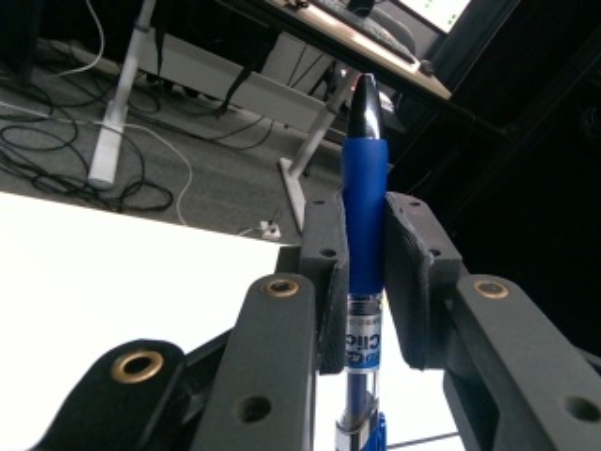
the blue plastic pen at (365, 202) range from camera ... 10.2 cm.
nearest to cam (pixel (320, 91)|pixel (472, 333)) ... Pixel (472, 333).
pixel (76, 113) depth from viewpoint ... 148.1 cm.
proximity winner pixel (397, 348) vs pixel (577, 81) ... Pixel (397, 348).
